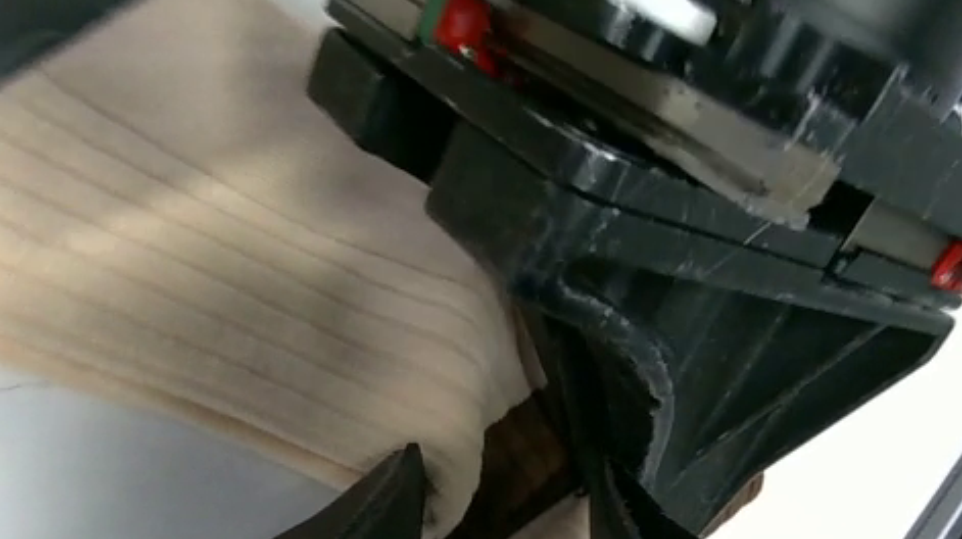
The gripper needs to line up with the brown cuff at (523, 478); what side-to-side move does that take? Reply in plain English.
The sideways correction needed to align the end effector with the brown cuff at (523, 478) is 0.3 centimeters right.

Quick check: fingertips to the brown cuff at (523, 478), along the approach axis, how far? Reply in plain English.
The fingertips would draw level with the brown cuff at (523, 478) after a forward move of 1.3 centimeters.

